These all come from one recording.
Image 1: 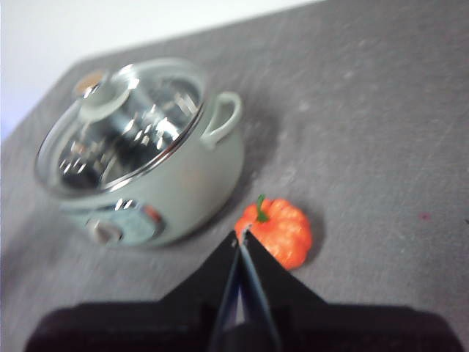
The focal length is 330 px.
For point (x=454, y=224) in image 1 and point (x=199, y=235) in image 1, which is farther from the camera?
point (x=199, y=235) in image 1

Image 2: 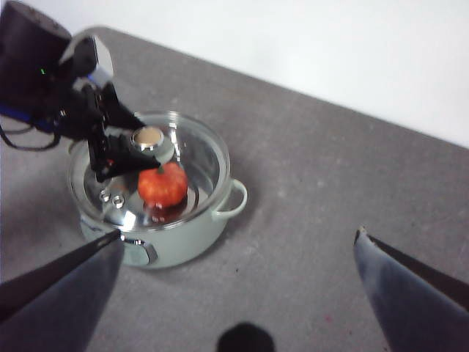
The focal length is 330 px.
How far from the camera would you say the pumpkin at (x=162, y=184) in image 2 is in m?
Somewhere near 0.527 m.

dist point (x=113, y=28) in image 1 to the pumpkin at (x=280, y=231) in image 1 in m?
~0.833 m

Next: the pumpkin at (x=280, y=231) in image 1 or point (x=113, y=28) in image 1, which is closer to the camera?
The pumpkin at (x=280, y=231) in image 1 is the nearer one.

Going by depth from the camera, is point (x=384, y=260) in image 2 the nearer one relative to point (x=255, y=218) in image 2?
Yep.

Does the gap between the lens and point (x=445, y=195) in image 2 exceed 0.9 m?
Nope.

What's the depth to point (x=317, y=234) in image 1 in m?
Close to 0.369 m.

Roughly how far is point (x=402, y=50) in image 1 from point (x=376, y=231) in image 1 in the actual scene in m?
Just about 0.315 m.

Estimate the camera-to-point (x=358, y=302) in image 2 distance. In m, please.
Close to 0.531 m.

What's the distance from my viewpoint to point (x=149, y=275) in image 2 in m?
That's 0.534 m.

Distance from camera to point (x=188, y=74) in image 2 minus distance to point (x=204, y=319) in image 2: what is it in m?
Depth difference is 0.398 m.

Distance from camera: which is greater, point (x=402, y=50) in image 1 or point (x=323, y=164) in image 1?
I think point (x=402, y=50) in image 1.

